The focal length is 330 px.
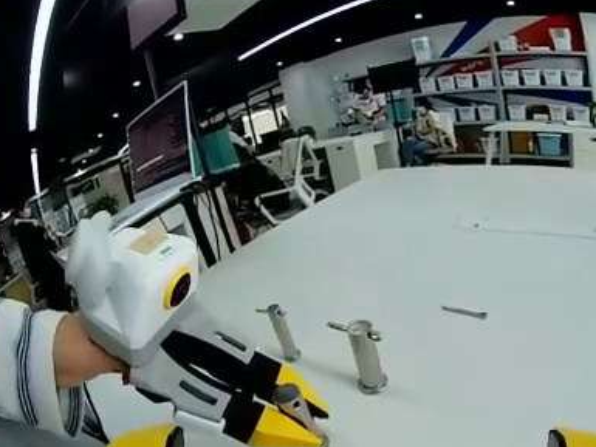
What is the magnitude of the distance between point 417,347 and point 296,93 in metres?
6.409

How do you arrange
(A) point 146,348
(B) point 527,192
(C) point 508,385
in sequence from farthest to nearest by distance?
(B) point 527,192 > (C) point 508,385 > (A) point 146,348

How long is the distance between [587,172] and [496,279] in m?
0.752

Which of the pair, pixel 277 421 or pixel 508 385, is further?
pixel 508 385

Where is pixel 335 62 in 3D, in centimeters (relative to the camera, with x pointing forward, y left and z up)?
(579.2, -58.6, 315.1)

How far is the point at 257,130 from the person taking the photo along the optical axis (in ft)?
19.990

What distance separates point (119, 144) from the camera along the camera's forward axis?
518.3 cm

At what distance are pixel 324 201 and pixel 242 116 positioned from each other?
5487 mm

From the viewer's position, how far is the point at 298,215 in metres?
0.859

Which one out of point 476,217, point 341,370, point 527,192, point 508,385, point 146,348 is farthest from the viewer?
point 527,192

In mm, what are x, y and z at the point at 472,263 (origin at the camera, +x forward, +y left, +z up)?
(397, -236, -48)

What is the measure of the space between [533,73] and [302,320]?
5.248m

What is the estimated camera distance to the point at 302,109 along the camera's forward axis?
6111 mm

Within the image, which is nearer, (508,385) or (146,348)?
(146,348)

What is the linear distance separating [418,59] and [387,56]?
0.609 meters

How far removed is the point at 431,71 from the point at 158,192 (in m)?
5.293

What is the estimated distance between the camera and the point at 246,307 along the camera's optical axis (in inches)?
18.06

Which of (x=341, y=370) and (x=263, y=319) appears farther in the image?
(x=263, y=319)

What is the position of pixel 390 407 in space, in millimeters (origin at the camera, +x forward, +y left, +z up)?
(221, -71, -144)

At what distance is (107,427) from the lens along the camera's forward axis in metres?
0.277

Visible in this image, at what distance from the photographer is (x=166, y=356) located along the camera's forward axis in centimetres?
18.3

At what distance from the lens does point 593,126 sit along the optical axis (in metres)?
2.213

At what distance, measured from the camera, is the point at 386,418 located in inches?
8.34
